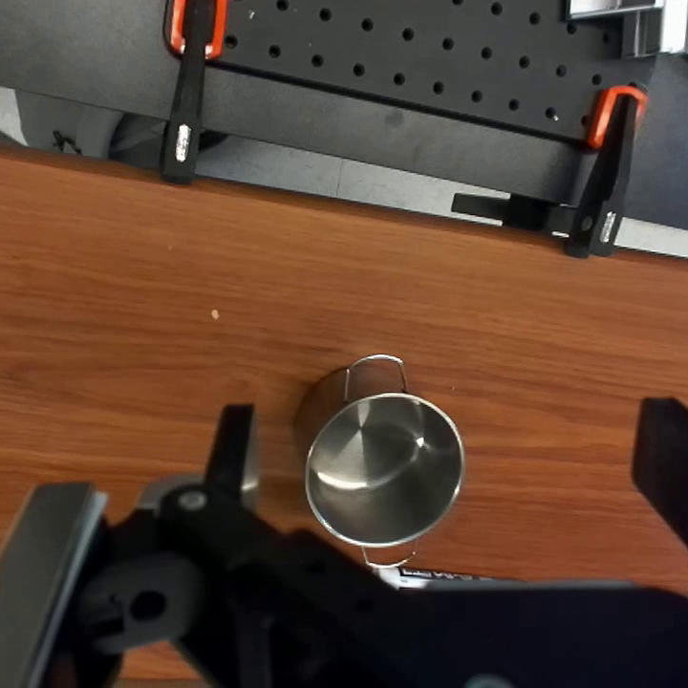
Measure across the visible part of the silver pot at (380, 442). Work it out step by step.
Actual span ≈ 11.5 cm
Edges: (314, 385), (432, 527)
Apparent span = √((432 - 314)² + (527 - 385)²) = 185 px
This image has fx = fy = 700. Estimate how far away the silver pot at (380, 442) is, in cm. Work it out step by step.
Depth = focal length · actual span / apparent span = 700 · 11.5 / 185 = 43.5 cm
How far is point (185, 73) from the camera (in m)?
0.398
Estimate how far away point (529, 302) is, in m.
0.473
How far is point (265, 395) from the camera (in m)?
0.460
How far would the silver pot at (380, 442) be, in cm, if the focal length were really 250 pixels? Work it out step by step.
Depth = focal length · actual span / apparent span = 250 · 11.5 / 185 = 15.5 cm
